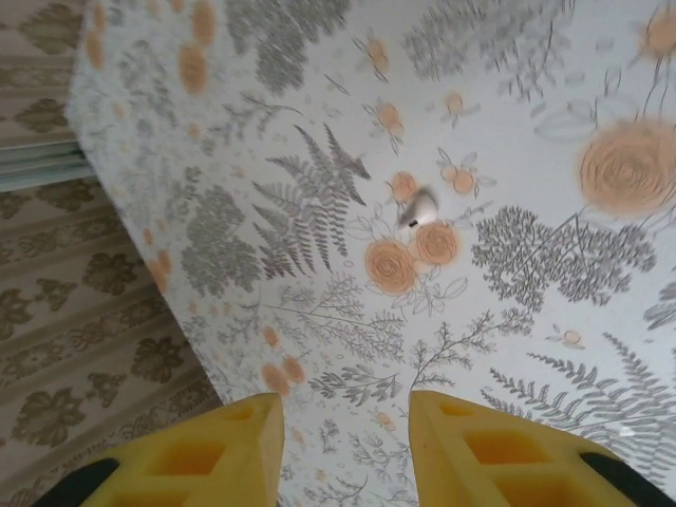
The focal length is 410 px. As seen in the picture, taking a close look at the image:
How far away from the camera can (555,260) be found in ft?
0.70

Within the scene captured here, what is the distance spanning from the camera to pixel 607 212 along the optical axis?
192 mm

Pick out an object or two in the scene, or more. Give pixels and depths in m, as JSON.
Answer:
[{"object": "flowered table", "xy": [549, 350], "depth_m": 0.231}]

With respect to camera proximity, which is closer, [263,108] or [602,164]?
[602,164]

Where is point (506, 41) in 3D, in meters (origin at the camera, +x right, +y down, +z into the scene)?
(0.079, -0.101, 0.195)

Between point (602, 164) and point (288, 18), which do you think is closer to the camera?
point (602, 164)

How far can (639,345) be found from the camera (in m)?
0.20

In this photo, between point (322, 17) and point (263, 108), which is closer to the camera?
point (322, 17)

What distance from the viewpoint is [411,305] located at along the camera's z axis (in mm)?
284

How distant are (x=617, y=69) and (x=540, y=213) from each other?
7.1 centimetres

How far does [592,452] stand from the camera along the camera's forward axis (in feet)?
0.21

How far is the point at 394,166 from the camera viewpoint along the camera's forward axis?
0.26 meters

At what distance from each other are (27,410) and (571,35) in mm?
621

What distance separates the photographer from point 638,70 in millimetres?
168

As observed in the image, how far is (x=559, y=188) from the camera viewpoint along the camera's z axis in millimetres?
201

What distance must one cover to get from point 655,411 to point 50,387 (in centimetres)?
59.7

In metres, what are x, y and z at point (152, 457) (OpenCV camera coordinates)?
(-0.030, 0.032, 0.064)

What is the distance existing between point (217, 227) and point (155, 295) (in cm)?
27.9
